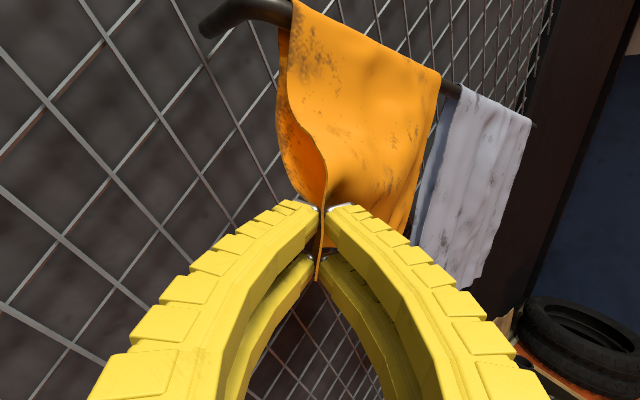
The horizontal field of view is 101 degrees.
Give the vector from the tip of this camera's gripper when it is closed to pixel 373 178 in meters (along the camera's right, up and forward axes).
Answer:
(0.034, 0.035, 0.018)

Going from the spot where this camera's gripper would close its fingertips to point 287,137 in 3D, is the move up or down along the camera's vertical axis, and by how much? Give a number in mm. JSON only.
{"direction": "up", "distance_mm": 61}

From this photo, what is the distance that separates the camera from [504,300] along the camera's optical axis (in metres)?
1.26

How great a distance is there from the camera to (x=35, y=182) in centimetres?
18.8

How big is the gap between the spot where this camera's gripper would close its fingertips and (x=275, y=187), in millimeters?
176

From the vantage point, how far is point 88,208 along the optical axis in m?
0.20

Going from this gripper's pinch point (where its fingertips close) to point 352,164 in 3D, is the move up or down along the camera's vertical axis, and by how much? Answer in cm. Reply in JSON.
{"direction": "up", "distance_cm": 4.1}

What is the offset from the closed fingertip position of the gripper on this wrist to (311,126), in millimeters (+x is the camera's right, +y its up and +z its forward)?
(-4, 63, 3)

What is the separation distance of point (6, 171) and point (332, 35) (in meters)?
0.23

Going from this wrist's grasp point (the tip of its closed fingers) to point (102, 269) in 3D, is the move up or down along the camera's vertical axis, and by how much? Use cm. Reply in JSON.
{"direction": "down", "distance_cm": 3.4}

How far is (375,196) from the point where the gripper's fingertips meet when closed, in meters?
0.05

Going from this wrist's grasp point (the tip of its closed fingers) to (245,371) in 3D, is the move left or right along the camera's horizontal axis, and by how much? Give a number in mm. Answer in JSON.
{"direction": "left", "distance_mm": 24}

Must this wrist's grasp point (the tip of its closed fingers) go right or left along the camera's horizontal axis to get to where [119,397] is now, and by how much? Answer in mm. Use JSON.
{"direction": "left", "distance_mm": 38}

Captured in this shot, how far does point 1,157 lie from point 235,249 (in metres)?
0.18

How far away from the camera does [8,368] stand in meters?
0.21

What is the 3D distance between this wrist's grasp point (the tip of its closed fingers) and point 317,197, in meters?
0.03

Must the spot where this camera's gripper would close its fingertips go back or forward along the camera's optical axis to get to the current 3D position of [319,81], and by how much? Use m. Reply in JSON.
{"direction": "forward", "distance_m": 0.021}

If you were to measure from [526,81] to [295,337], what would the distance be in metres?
0.75

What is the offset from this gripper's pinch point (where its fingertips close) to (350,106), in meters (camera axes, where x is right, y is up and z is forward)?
(0.022, 0.085, 0.035)

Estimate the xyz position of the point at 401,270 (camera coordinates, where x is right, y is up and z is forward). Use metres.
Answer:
(0.029, -0.025, 0.093)
